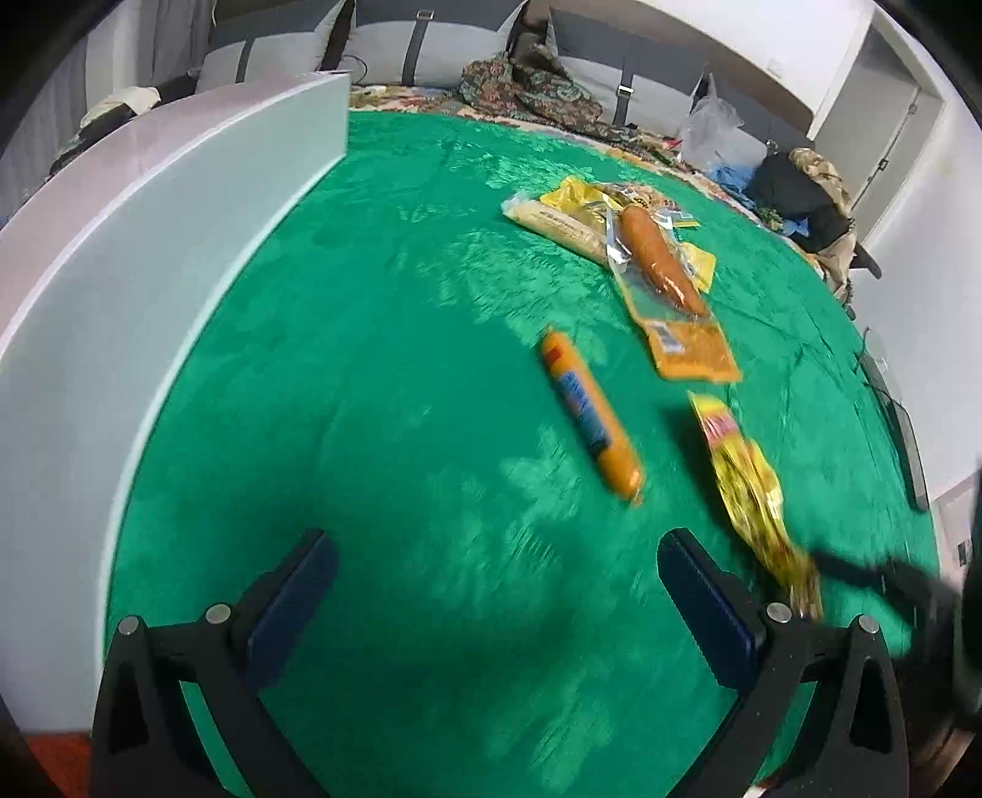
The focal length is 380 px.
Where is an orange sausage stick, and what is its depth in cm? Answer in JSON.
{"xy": [591, 415], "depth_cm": 17.5}
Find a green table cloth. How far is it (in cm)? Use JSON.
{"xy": [381, 344], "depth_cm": 18.4}
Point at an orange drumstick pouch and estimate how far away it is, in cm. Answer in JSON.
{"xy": [666, 289], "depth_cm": 25.0}
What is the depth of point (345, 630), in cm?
11.7
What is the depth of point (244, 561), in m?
0.118
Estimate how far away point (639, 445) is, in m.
0.187
